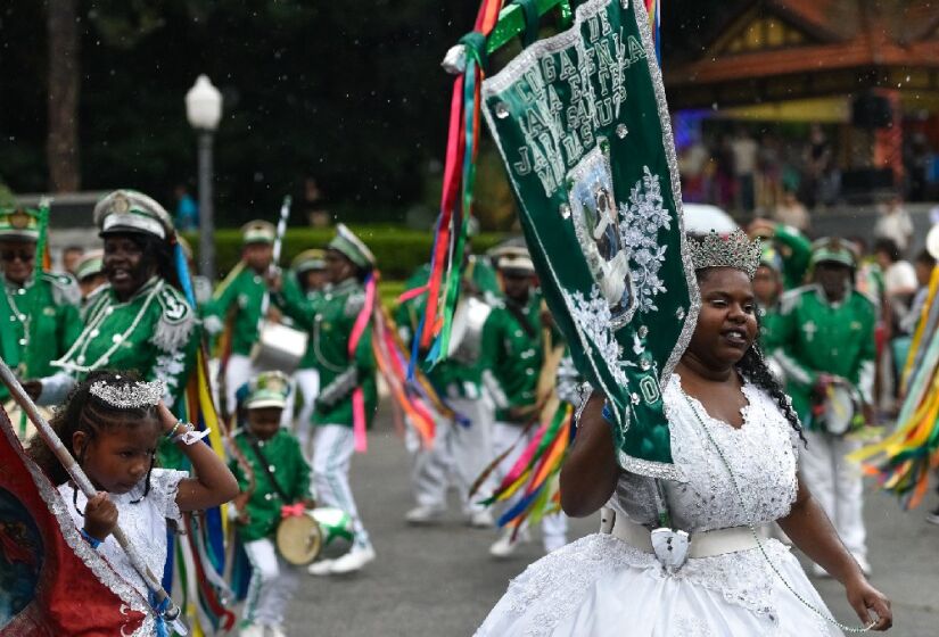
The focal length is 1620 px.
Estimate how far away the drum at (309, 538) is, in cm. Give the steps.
Edges: (275, 535), (353, 535)
Actual size: about 34.7 cm
Size in the image = 353 - 275 = 78 px
Distance = focal length * actual size / size in the image = 1620 * 34.7 / 78 = 720.7 cm
